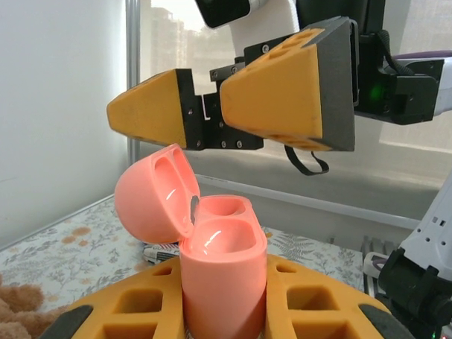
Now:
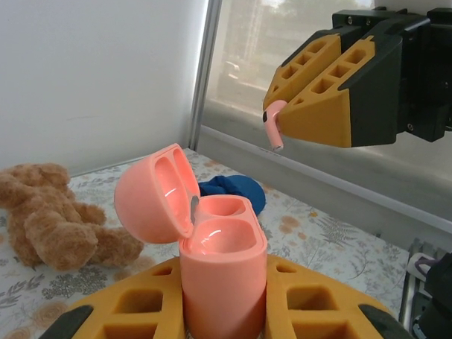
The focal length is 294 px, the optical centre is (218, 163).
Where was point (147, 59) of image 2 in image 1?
[69, 107]
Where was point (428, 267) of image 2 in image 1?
[382, 265]
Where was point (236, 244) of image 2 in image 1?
moved
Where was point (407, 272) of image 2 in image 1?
[364, 273]
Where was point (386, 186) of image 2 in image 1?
[328, 193]
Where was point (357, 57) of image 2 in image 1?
moved
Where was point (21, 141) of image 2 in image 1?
out of view
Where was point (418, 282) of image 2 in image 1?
[375, 282]
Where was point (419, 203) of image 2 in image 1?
[360, 202]
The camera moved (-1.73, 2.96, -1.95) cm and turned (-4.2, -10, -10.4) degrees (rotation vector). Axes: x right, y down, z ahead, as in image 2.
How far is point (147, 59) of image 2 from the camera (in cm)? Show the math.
Match in image 1: (69, 107)
Lens distortion: small
Without the rotation = (69, 107) rotated by (4.2, 10, 10.4) degrees = (140, 68)
Shift in y = 68 − 59 = 9 px, too small to triangulate
Depth ≈ 81.1 cm
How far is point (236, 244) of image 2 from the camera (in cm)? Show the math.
Match in image 1: it moved, so can't triangulate
Depth ≈ 7.2 cm
